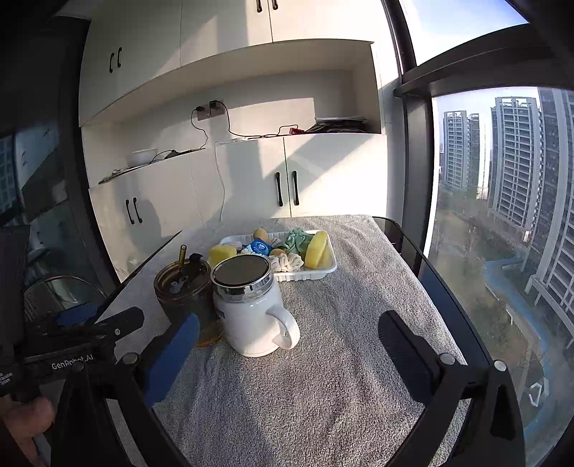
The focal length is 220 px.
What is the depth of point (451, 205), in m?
0.715
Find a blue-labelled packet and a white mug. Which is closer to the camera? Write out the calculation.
Blue-labelled packet: at (257, 248), depth: about 48.6 cm
White mug: at (251, 316), depth: about 24.0 cm
Comparison: 24.0 < 48.6
Answer: white mug
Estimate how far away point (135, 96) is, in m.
0.711
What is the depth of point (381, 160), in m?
0.720
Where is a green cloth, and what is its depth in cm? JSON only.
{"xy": [298, 240], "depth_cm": 47.4}
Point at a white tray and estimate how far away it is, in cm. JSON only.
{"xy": [323, 271], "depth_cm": 39.4}
